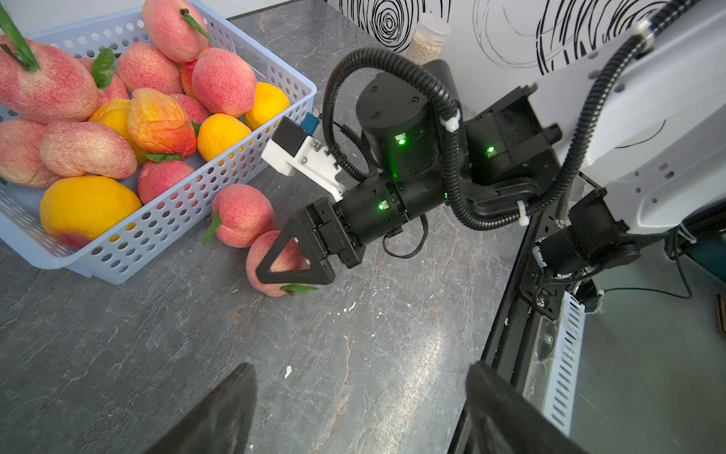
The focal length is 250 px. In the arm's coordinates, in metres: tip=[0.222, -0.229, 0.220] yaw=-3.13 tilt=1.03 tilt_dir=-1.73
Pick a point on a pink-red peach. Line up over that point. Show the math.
Pink-red peach: pixel (243, 207)
Going straight down, the gripper lands at: (308, 384)
Offset right in the picture ~ -0.092 m
Offset up in the picture ~ 0.157 m
Picture right, in the arm's axes = (cos(yaw), sin(yaw)) = (cos(-3.13), sin(-3.13)) = (-1.000, -0.012)
Picture up, in the arm's axes = (-sin(yaw), cos(yaw)) = (0.012, -1.000)
Move = offset right * picture right + offset up * picture up = -0.092 * (-1.000, -0.012) + 0.157 * (0.012, -1.000) = (0.094, -0.156) m
Target = tip + move = (0.222, -0.229) + (0.094, -0.156) = (0.316, -0.385) m
Length of the move = sqrt(0.094**2 + (-0.156)**2) = 0.182 m
Lined up before moving (within 0.02 m)? 0.182 >= 0.02, so no
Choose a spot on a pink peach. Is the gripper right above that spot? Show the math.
Pink peach: pixel (162, 175)
Going straight down, the gripper lands at: (308, 384)
Offset right in the picture ~ -0.178 m
Offset up in the picture ~ 0.181 m
Picture right, in the arm's axes = (cos(yaw), sin(yaw)) = (cos(-3.13), sin(-3.13)) = (-1.000, -0.012)
Picture up, in the arm's axes = (-sin(yaw), cos(yaw)) = (0.012, -1.000)
Move = offset right * picture right + offset up * picture up = -0.178 * (-1.000, -0.012) + 0.181 * (0.012, -1.000) = (0.180, -0.179) m
Target = tip + move = (0.222, -0.229) + (0.180, -0.179) = (0.402, -0.408) m
Length of the move = sqrt(0.180**2 + (-0.179)**2) = 0.254 m
Lined up (within 0.02 m)? 0.254 >= 0.02, so no
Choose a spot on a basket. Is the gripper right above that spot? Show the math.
Basket: pixel (114, 256)
Going straight down, the gripper lands at: (308, 384)
Offset right in the picture ~ -0.194 m
Offset up in the picture ~ 0.096 m
Picture right, in the arm's axes = (cos(yaw), sin(yaw)) = (cos(-3.13), sin(-3.13)) = (-1.000, -0.012)
Picture up, in the arm's axes = (-sin(yaw), cos(yaw)) = (0.012, -1.000)
Move = offset right * picture right + offset up * picture up = -0.194 * (-1.000, -0.012) + 0.096 * (0.012, -1.000) = (0.195, -0.094) m
Target = tip + move = (0.222, -0.229) + (0.195, -0.094) = (0.417, -0.323) m
Length of the move = sqrt(0.195**2 + (-0.094)**2) = 0.216 m
Lined up (within 0.02 m)? 0.216 >= 0.02, so no
